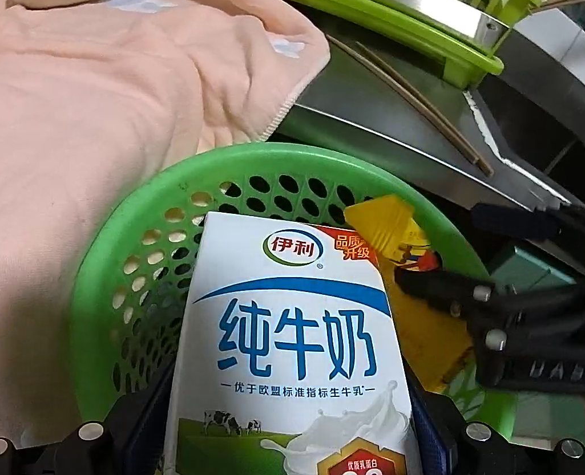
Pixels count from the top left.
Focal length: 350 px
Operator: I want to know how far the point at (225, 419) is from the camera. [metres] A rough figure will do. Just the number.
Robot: 0.08
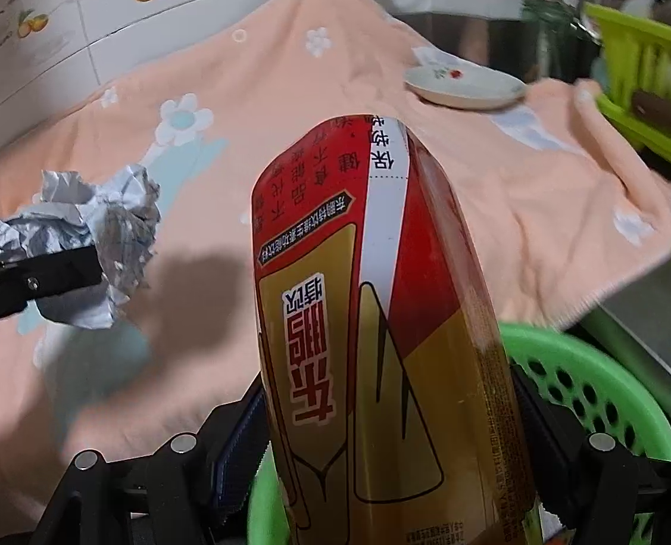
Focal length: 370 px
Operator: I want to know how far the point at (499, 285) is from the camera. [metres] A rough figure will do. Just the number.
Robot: 0.24
